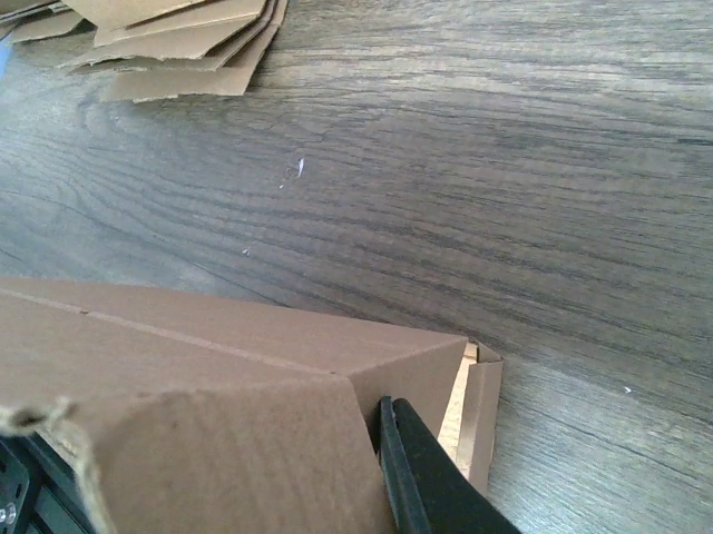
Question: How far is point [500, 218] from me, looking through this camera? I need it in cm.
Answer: 20.3 cm

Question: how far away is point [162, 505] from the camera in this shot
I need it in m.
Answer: 0.048 m

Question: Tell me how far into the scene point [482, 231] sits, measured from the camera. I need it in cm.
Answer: 20.6 cm

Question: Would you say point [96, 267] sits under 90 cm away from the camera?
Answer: yep

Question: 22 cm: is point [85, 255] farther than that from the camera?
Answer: yep

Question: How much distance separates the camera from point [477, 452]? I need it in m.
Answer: 0.171 m

